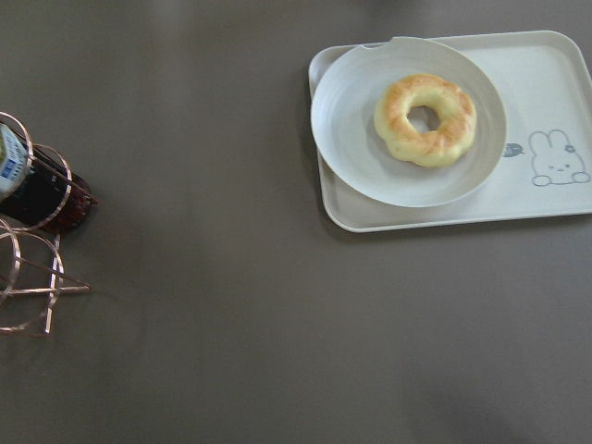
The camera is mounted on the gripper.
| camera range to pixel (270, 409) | 38.5 centimeters |
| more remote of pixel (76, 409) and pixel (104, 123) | pixel (104, 123) |
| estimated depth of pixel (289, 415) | 38.2 centimeters |
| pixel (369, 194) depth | 42.0 centimeters |
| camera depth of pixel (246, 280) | 42.2 centimeters |
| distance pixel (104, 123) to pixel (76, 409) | 29.8 centimeters |
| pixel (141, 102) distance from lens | 49.1 centimeters |
